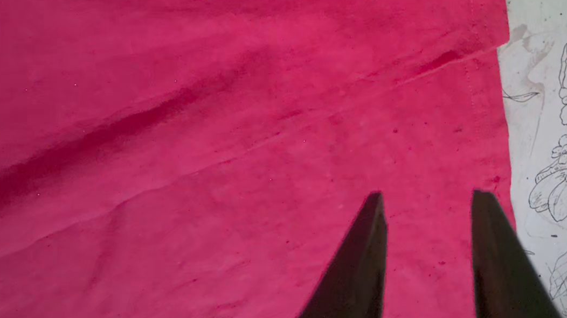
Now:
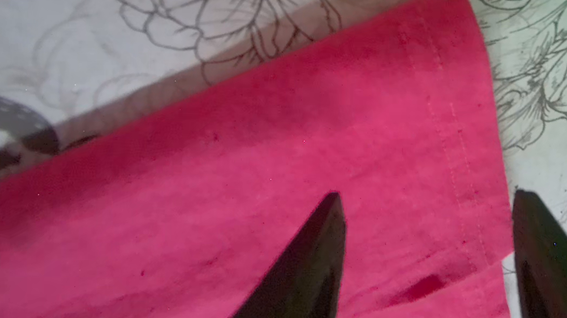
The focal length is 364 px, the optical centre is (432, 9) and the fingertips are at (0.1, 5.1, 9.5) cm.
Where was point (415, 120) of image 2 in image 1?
out of view
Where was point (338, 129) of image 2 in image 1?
out of view
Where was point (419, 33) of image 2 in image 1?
out of view
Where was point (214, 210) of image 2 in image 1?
out of view
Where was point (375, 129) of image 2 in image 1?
out of view
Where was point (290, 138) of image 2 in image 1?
out of view
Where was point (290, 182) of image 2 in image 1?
out of view
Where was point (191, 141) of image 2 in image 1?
out of view
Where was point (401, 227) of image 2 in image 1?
[431, 0]
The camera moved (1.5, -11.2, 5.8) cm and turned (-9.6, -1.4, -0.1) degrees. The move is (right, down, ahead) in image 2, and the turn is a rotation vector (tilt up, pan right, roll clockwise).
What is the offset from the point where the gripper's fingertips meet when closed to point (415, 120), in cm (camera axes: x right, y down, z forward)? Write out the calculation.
In image 1: out of view, so can't triangulate
Depth: about 11.3 cm
Right of the camera: about -0.5 cm
Down from the camera: about 3.2 cm
From the fingertips = (right, down, depth) - fingertips = (-0.5, 3.2, 11.3) - (0.1, 5.1, 9.5) = (-0.6, -1.9, 1.8) cm
Between the fingers? no
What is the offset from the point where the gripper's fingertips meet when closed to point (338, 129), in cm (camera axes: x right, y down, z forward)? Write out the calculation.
In image 1: out of view, so can't triangulate
Depth: about 10.5 cm
Right of the camera: about -2.7 cm
Down from the camera: about 3.2 cm
From the fingertips = (right, down, depth) - fingertips = (-2.7, 3.2, 10.5) - (0.1, 5.1, 9.5) = (-2.8, -1.9, 1.0) cm
Between the fingers? no
